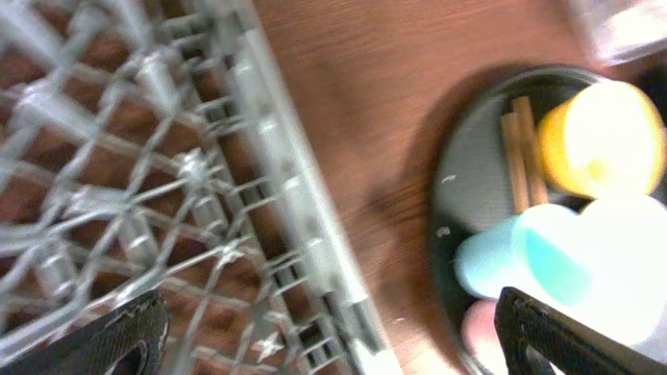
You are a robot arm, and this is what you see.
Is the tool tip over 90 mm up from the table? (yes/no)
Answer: yes
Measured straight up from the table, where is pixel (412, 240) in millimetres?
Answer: 0
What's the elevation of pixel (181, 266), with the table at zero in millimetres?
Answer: 16
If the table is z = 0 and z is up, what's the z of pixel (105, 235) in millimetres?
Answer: 18
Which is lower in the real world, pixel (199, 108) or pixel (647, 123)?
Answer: pixel (199, 108)
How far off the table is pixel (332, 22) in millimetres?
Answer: 0
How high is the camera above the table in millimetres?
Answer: 281
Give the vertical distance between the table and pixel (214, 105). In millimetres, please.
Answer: 17
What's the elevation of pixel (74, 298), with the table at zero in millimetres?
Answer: 18
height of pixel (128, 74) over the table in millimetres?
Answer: 15
